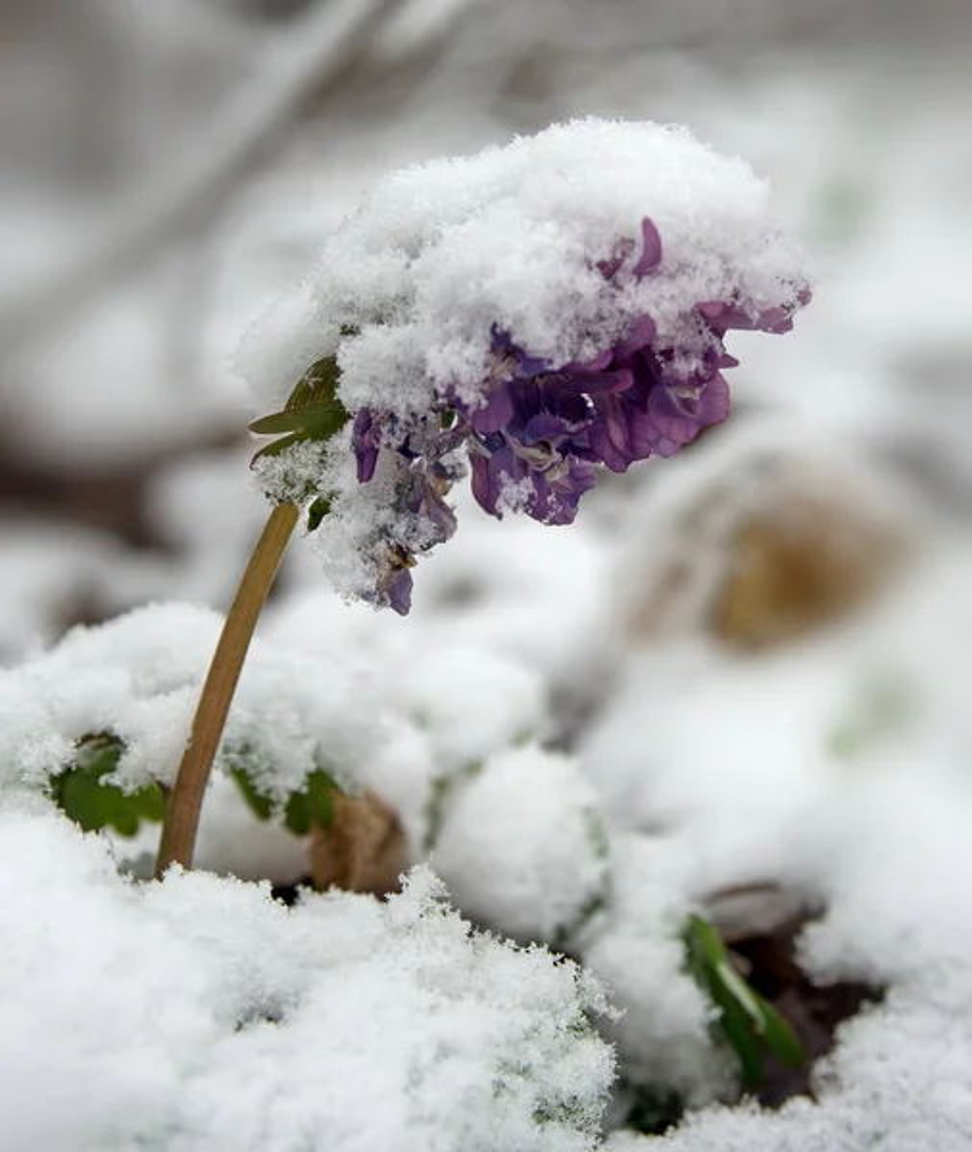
By my estimate, the purple flower @ <558, 417> is 171 mm from the camera.
Between the green leaf @ <738, 1005> and the flower stem @ <221, 694>, the lens is nearest to the flower stem.
Measured from the camera, the farther of the surface at <48, 745> and the surface at <590, 866> is the surface at <590, 866>.
By my estimate, the surface at <636, 160> is 171 mm from the camera.
The distance separating the surface at <48, 745> and the flower stem @ <221, 694> is roughly 20 mm.
